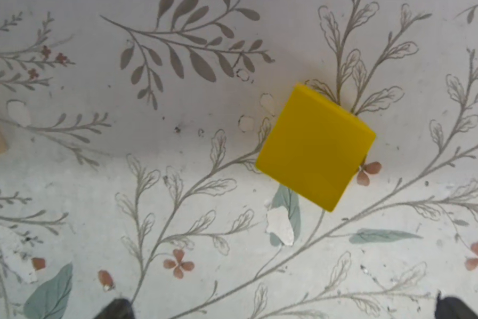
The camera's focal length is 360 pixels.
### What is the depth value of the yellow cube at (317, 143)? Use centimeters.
Somewhere near 11.7 centimeters.

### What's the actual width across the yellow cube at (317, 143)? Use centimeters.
3.0 centimeters

